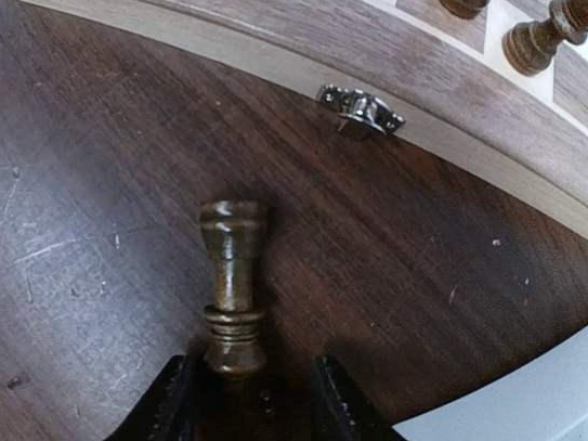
Compared with the fingertips, the board at pixel [331, 2] sits off to the side by 2 centimeters right.
In the gripper's forward direction, the gap from the tips to the board at pixel [331, 2] measures 4 centimeters.
In the end effector's frame, the board at pixel [331, 2]'s up/down displacement from the approach line is 9 centimeters up.
